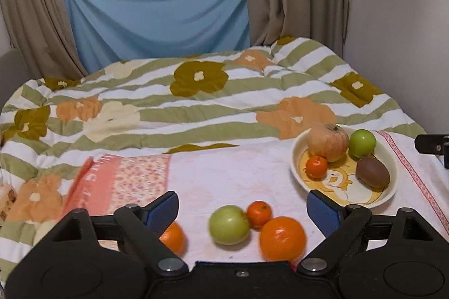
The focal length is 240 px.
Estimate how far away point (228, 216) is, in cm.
29.8
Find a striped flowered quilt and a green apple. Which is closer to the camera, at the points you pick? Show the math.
Striped flowered quilt: pixel (255, 94), depth: about 91.0 cm
Green apple: pixel (229, 225), depth: about 29.2 cm
Comparison: 29.2 < 91.0
Closer: green apple
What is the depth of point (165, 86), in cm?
101.1
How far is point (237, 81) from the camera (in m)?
0.942
